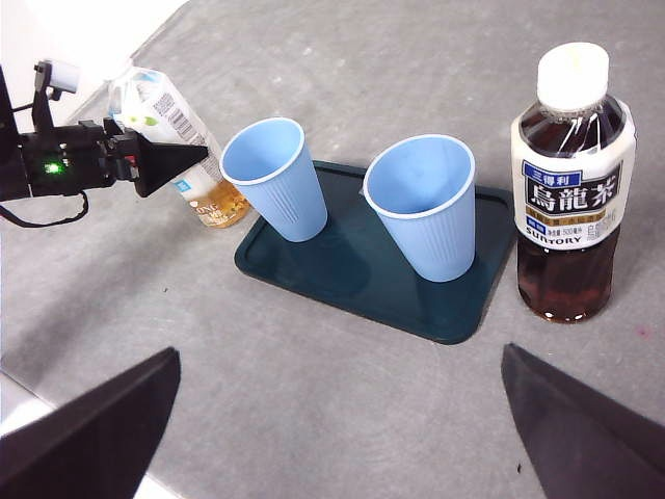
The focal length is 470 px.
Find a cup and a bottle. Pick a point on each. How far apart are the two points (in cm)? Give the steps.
Cup: at (419, 189), depth: about 40.2 cm
Bottle: at (574, 139), depth: about 23.2 cm
Gap across the image: about 4.7 cm
Depth gap = 40.2 - 23.2 = 17.0 cm
Total distance = sqrt(gap across the image^2 + depth gap^2) = sqrt(4.7^2 + 17.0^2) = 17.6 cm
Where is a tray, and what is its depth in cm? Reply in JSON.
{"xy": [351, 267], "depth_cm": 44.9}
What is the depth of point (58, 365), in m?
0.501
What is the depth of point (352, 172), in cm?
52.3
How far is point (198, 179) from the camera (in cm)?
48.8
